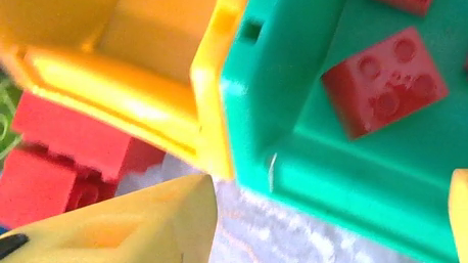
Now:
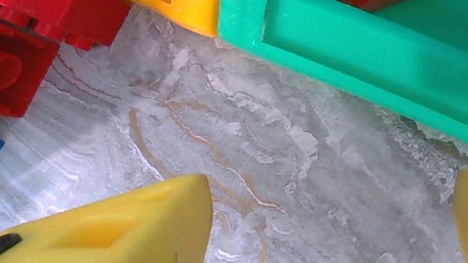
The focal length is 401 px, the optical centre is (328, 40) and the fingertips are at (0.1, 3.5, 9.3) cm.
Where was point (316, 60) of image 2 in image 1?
[316, 208]
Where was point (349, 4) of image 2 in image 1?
[350, 131]
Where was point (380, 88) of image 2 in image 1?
[367, 229]
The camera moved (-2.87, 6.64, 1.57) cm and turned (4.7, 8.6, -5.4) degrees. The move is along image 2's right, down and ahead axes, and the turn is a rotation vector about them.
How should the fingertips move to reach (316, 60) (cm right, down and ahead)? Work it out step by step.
Same point in image 1: (316, 208)
Lens distortion: small
With the camera's turn undone = (316, 208) rotated by (-4.7, -8.6, 5.4) degrees = (235, 247)
Disparity in y = 247 - 60 = 187 px
Pixels from centre = 247 - 40 = 207 px
Depth = (focal length × move down - pixels from centre × move ahead) / disparity = (401 × 6.64 - 207 × 1.57) / 187 = (2662.64 - 324.99) / 187 = 2337.65 / 187 = 12.5 cm
Right of the camera = (x - centre x) × depth / focal length = (316 - 328) × 12.5 / 401 = -0.4 cm
Down from the camera = (y - centre y) × depth / focal length = (60 - 40) × 12.5 / 401 = 0.6 cm
Offset = (right, down, depth) - fingertips = (-0.4, 0.6, 12.5) - (0.1, 3.5, 9.3) = (-0.5, -2.9, 3.2) cm
If I closed now, would that point be between the fingertips? no
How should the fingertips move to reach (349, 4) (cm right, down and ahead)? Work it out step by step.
Same point in image 1: (350, 131)
Lens distortion: small
With the camera's turn undone = (350, 131) rotated by (-4.7, -8.6, 5.4) degrees = (279, 166)
Disparity in y = 166 - 4 = 162 px
Pixels from centre = 166 - 40 = 126 px
Depth = (focal length × move down - pixels from centre × move ahead) / disparity = (401 × 6.64 - 126 × 1.57) / 162 = (2662.64 - 197.82) / 162 = 2464.82 / 162 = 15.2 cm
Right of the camera = (x - centre x) × depth / focal length = (349 - 328) × 15.2 / 401 = 0.8 cm
Down from the camera = (y - centre y) × depth / focal length = (4 - 40) × 15.2 / 401 = -1.4 cm
Offset = (right, down, depth) - fingertips = (0.8, -1.4, 15.2) - (0.1, 3.5, 9.3) = (0.7, -4.9, 5.9) cm
If I closed now, would that point be between the fingertips? no
